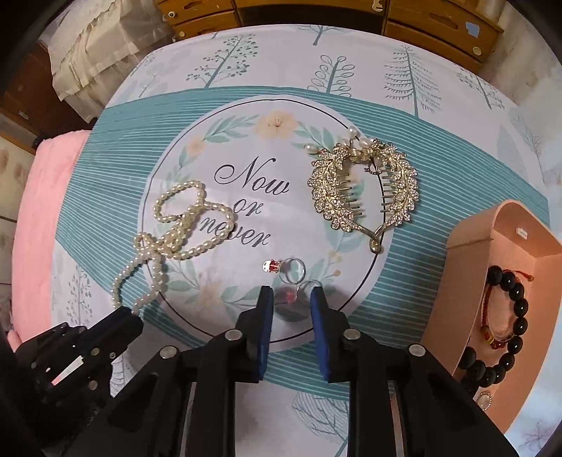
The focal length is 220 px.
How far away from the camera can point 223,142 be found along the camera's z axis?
0.514 feet

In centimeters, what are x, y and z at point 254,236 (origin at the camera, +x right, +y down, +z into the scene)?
(-2.4, -0.4, 14.2)

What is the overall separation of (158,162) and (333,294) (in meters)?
0.187

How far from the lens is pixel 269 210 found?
0.468 feet

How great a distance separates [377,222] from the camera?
0.434 ft

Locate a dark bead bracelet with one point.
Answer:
[509,327]

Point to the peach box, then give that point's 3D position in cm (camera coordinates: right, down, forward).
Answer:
[467, 253], at (10.6, 0.7, 9.6)

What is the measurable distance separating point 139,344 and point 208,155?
0.175 metres

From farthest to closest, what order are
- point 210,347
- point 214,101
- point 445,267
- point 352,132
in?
point 214,101, point 352,132, point 445,267, point 210,347

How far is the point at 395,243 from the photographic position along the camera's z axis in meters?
0.130

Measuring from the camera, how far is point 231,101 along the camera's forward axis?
0.164 meters

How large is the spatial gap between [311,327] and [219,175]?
12.6 cm

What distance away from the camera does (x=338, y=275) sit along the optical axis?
132 millimetres

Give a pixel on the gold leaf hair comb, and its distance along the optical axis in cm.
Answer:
[365, 190], 13.6 cm

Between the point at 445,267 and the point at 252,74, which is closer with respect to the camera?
the point at 445,267

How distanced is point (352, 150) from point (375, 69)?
12.4cm

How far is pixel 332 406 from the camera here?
0.118 metres

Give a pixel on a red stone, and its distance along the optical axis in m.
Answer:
[290,298], 0.133 m

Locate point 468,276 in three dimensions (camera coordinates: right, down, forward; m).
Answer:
(0.100, 0.020, 0.090)

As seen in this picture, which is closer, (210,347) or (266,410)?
(210,347)

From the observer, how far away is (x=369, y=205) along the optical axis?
135 millimetres
